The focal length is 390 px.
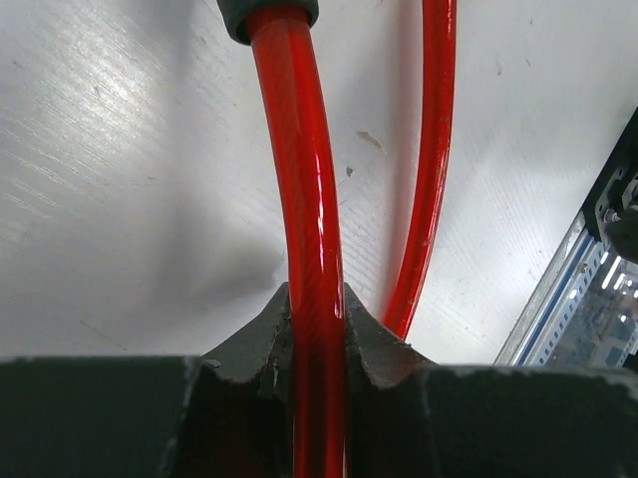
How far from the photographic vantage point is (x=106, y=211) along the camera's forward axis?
110mm

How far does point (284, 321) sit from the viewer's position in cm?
10.1

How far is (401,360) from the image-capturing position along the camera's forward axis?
0.075m

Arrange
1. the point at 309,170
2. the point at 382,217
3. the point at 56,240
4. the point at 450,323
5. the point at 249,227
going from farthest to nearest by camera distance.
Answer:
the point at 450,323
the point at 382,217
the point at 249,227
the point at 56,240
the point at 309,170

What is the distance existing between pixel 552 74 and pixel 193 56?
0.740 feet

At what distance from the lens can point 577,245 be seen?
360 mm

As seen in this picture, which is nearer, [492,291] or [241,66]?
[241,66]

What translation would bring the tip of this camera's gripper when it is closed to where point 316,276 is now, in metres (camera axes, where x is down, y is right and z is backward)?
(-0.011, -0.001, 0.065)

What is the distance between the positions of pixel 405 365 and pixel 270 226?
87 millimetres

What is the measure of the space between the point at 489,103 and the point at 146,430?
22.4cm

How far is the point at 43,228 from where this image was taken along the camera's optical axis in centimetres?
10.2

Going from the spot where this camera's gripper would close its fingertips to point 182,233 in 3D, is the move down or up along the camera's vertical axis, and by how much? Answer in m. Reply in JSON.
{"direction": "up", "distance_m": 0.021}

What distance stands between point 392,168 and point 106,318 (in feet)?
0.417

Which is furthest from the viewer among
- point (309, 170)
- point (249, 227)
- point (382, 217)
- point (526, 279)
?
point (526, 279)

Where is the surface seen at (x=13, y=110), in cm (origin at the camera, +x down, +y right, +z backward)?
(-3.2, -7.3, -9.2)

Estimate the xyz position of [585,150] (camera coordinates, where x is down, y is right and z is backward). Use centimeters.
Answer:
(-7.2, 20.8, -30.3)

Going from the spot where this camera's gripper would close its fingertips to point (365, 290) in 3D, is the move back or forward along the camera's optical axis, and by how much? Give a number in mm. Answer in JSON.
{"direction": "forward", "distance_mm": 40}

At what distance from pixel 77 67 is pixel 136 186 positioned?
0.033 metres

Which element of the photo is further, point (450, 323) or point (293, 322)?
point (450, 323)

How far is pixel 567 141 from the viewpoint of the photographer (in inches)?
10.97

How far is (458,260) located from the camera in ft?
0.767

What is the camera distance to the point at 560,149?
0.905 feet

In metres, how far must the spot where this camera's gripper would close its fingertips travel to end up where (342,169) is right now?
0.049

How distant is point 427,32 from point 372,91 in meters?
0.034

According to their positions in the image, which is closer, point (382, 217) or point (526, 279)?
point (382, 217)

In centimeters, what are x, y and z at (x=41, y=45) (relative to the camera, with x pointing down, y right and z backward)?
(-4.7, -6.6, -9.2)

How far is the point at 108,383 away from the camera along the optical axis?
0.033m
